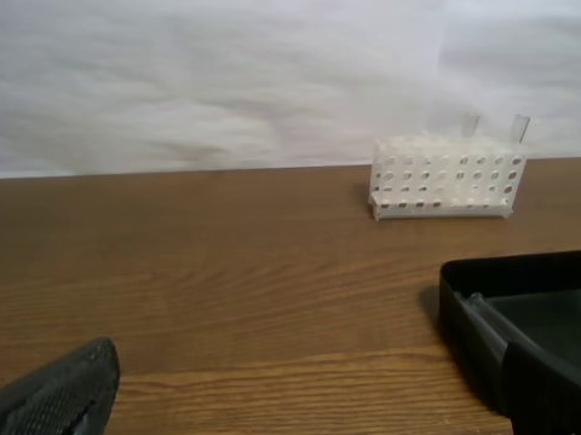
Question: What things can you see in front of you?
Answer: A table, a rack with holes, an open tray and gripper fingers

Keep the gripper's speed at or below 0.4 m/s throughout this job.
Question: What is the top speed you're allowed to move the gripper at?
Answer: The gripper may move at up to 0.4 m/s.

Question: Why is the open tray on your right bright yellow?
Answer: The open tray on the right isn't yellow; it's black.

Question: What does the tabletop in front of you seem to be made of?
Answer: It seems to be made of wood, or something with a wood-grain finish.

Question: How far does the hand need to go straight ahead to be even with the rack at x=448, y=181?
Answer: Roughly 390 mm

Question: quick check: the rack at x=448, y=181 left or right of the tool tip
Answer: Right

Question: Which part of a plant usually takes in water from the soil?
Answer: The roots

